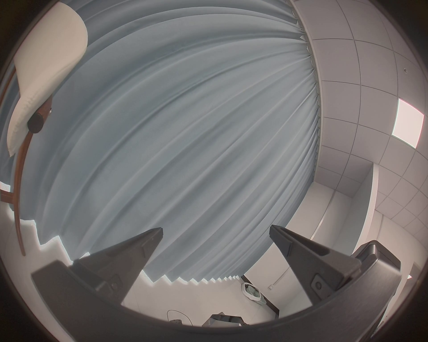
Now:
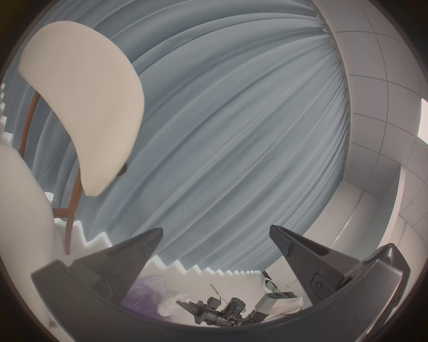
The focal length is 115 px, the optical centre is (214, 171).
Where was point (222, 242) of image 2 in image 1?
[190, 248]
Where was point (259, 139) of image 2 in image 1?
[224, 131]
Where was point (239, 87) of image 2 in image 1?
[203, 75]
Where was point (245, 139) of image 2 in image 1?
[209, 130]
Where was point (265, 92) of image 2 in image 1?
[230, 83]
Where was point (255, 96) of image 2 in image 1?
[220, 86]
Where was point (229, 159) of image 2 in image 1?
[189, 152]
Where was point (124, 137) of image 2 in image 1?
moved
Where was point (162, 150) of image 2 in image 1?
[112, 136]
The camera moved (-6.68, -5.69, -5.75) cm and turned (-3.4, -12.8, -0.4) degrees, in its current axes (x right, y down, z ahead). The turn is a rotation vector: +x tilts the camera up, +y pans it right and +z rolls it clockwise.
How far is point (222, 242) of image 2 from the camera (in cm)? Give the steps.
In image 1: (190, 248)
Lens distortion: too large to triangulate
Depth by eye: about 77.5 cm
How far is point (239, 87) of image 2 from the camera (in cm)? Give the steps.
In image 1: (203, 75)
Lens distortion: too large to triangulate
Depth by eye: about 43.1 cm
